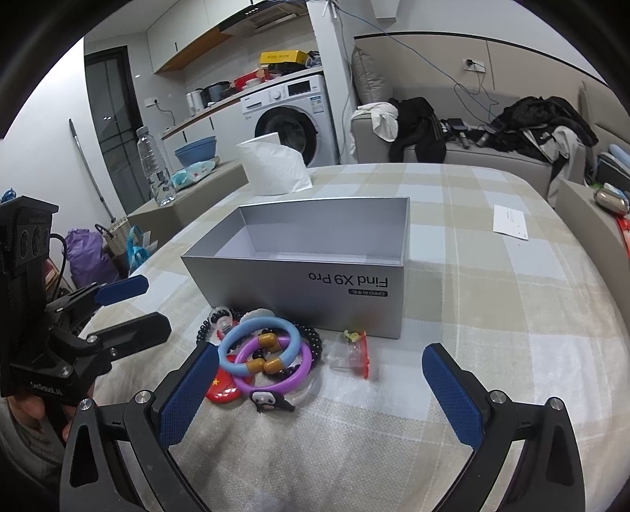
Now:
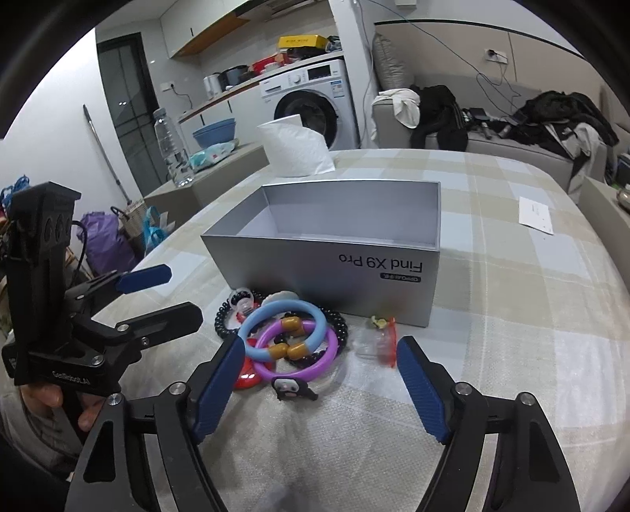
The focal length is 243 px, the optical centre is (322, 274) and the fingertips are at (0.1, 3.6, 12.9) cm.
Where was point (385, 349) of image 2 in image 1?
[357, 361]
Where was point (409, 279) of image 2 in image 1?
[376, 294]
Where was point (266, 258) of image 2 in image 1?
[243, 277]
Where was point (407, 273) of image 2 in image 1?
[373, 288]
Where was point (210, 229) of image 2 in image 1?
[189, 250]
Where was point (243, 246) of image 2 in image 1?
[222, 266]
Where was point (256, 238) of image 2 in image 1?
[233, 259]
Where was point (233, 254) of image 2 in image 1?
[212, 274]
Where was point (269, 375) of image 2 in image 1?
[248, 389]
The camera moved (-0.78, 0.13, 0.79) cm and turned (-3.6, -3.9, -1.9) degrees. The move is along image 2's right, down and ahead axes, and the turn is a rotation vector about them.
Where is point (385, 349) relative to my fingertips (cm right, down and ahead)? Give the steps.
Same point in image 1: (357, 361)
Lens distortion: too large to triangulate
Estimated depth ≈ 13.5 cm
Right of the camera ≈ 3.7 cm
Down from the camera ≈ 4.4 cm
From the fingertips = (right, down, depth) - fingertips = (3.7, 4.4, 13.5) - (0.1, 3.6, 12.9) = (3.6, 0.8, 0.6) cm
Would the fingertips close on that exact spot? maybe
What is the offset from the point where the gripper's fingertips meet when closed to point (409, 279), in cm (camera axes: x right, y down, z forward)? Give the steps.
Same point in image 1: (376, 294)
Lens distortion: too large to triangulate
Estimated depth ≈ 12.9 cm
Right of the camera ≈ 4.8 cm
Down from the camera ≈ 0.3 cm
From the fingertips = (right, down, depth) - fingertips = (4.8, 0.3, 12.9) - (0.1, 3.6, 12.9) = (4.7, -3.3, 0.0) cm
Would the fingertips close on that exact spot? no
